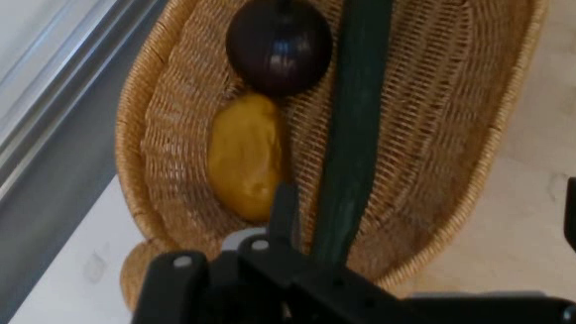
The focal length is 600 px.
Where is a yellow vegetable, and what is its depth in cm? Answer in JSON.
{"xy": [248, 157], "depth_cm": 42.3}
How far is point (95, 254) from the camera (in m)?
0.498
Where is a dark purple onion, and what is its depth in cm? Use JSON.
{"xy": [279, 36], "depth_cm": 43.6}
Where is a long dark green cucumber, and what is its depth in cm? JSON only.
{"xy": [362, 53], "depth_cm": 44.0}
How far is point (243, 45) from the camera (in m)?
0.441
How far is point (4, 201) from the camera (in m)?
0.549
